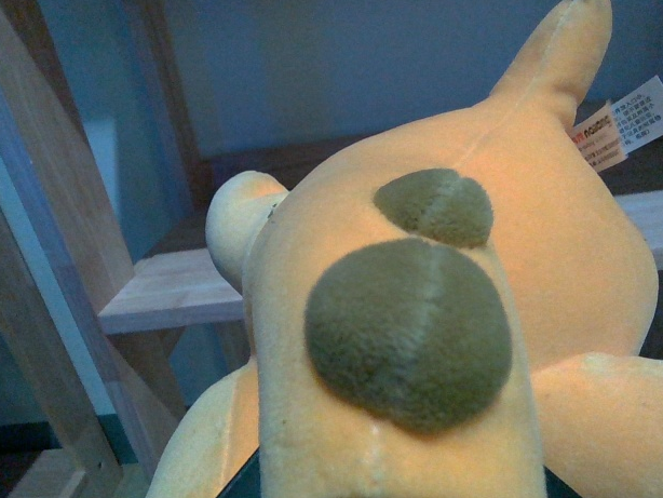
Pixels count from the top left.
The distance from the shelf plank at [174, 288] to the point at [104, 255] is 5.9 centimetres.
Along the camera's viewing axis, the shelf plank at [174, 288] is 33.0 centimetres out.
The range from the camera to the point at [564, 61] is 14.8 centimetres.
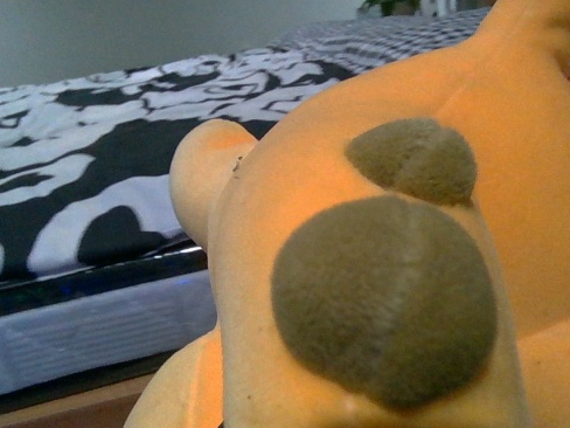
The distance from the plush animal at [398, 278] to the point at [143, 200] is 26.1 centimetres.
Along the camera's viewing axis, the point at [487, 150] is 11.3 centimetres out.
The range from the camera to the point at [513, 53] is 12.9 centimetres.
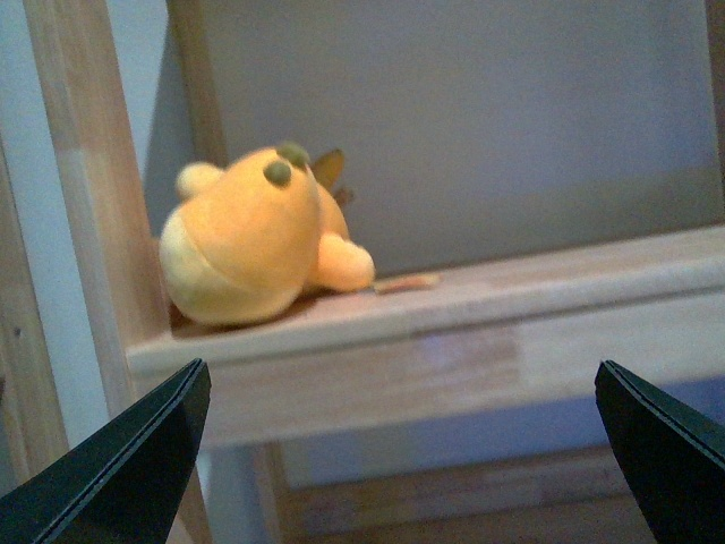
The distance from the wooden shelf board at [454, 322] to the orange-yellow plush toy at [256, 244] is 13.1 centimetres.
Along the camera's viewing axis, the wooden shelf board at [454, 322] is 27.8 centimetres out.
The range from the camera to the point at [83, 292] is 28.5 centimetres.
